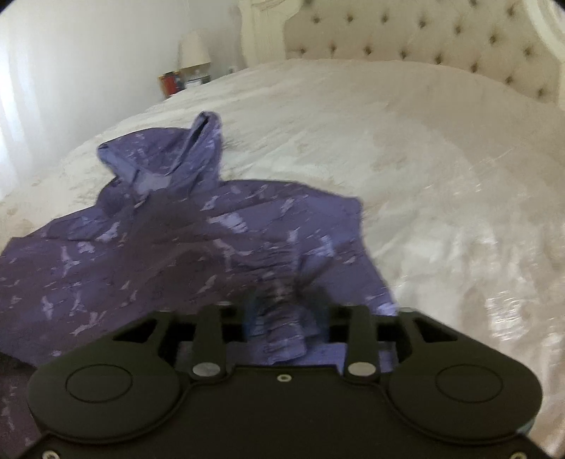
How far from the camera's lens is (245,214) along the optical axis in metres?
0.23

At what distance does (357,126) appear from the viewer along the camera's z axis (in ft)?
1.37

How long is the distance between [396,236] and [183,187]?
9.45 inches

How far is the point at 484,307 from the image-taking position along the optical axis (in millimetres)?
153

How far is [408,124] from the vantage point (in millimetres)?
414

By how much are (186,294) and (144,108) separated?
1514 mm

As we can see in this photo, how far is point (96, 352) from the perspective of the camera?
0.05m

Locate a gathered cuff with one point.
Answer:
[283, 318]

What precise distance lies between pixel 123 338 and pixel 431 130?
19.66 inches

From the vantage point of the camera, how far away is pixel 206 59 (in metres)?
1.20

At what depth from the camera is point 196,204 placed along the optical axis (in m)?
0.27

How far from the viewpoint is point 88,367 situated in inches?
1.85

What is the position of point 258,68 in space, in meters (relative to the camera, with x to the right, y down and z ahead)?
(-0.104, -0.663, 0.885)

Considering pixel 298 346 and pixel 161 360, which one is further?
pixel 298 346

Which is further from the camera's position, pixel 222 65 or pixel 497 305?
pixel 222 65

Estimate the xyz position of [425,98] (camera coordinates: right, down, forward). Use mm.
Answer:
(342, -334, 508)

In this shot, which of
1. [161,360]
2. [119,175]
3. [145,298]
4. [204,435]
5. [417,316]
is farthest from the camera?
[119,175]

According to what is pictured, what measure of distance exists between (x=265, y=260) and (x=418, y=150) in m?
0.29
